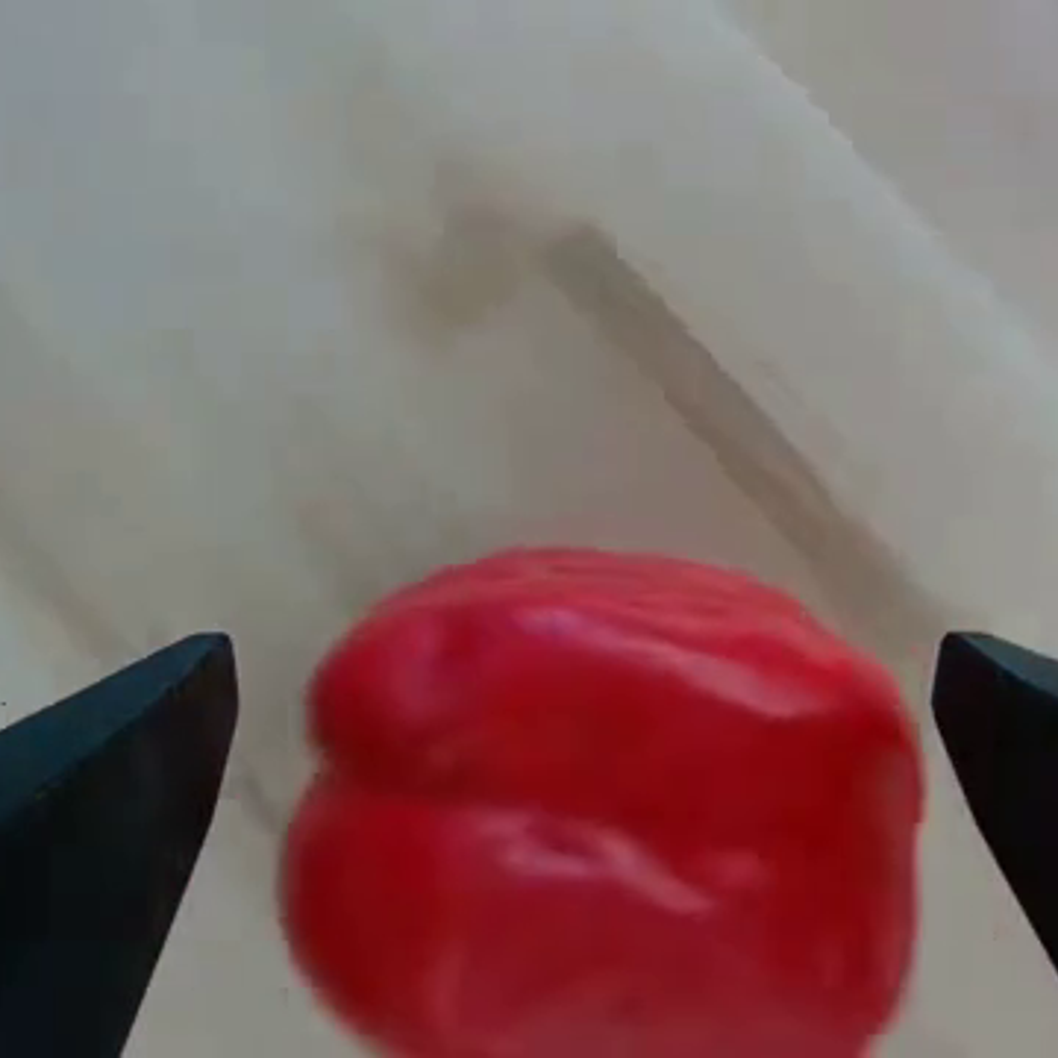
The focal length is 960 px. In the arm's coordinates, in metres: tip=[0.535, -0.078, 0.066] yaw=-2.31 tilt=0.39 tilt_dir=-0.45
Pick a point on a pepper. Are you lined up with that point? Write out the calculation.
Pepper: pixel (595, 809)
Spot straight below the gripper: (613, 668)
Gap right in the picture: about -0.003 m
Gap up in the picture: about -0.019 m
Picture right, in the arm's axes = (cos(yaw), sin(yaw)) = (cos(-2.31), sin(-2.31)) = (-0.674, -0.739)
Picture up, in the arm's axes = (-sin(yaw), cos(yaw)) = (0.739, -0.674)
Move = gap right * picture right + gap up * picture up = -0.003 * (-0.674, -0.739) + (-0.019) * (0.739, -0.674) = (-0.012, 0.015) m
Goal = tip + move = (0.535, -0.078) + (-0.012, 0.015) = (0.523, -0.063) m
Distance to move = sqrt((-0.012)^2 + 0.015^2) = 0.019 m
Lined up (within 0.02 m)? 0.019 < 0.02, so yes
